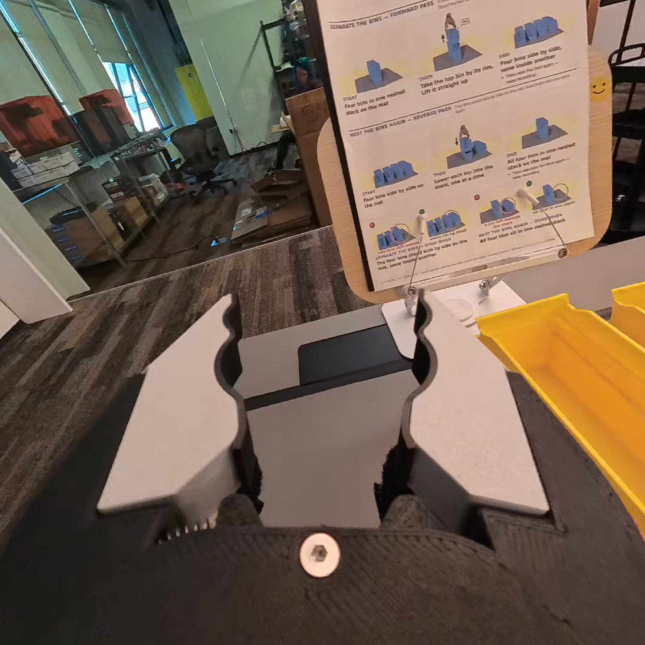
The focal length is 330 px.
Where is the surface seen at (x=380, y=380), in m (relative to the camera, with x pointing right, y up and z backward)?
(0.088, -0.086, -0.501)

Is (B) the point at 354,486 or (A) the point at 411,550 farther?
(B) the point at 354,486

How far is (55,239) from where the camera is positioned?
3.013m

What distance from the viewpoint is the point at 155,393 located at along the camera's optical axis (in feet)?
0.279

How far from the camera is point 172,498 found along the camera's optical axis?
0.205 ft

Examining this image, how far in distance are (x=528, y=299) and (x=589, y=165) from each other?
223 millimetres

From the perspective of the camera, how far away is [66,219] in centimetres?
298.1

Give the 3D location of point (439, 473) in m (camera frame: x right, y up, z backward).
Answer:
(0.023, -0.030, -0.065)

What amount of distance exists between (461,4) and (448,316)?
42.2cm

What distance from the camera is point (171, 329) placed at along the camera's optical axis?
2.202 m

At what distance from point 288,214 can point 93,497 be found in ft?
10.112

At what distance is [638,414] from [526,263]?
19.4 cm

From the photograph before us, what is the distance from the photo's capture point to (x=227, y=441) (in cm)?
7.2

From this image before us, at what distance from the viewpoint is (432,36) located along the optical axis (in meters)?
0.356

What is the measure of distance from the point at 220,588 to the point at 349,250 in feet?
1.319

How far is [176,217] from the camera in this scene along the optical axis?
14.207 ft

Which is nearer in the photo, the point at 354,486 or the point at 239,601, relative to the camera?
the point at 239,601

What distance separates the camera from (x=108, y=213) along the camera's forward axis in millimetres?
3443

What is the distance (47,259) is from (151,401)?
3634mm

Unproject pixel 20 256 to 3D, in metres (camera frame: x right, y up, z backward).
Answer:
(-2.219, 0.491, -2.514)
